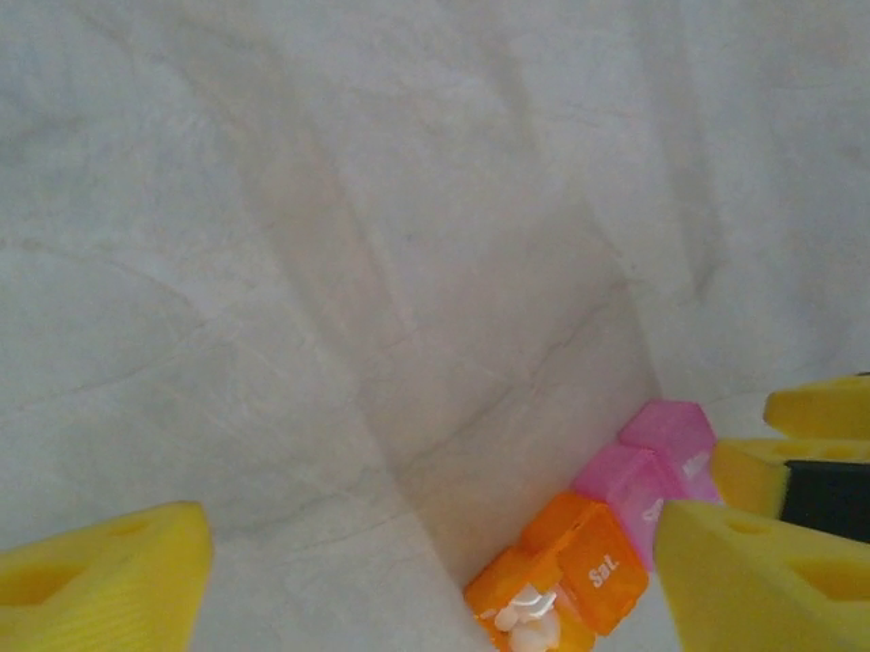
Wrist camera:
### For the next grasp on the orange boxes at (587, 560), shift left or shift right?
right

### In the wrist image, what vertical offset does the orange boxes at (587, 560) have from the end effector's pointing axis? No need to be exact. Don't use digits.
down: seventy-four millimetres

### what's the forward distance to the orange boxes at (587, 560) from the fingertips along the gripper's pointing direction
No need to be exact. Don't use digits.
fifty-six millimetres

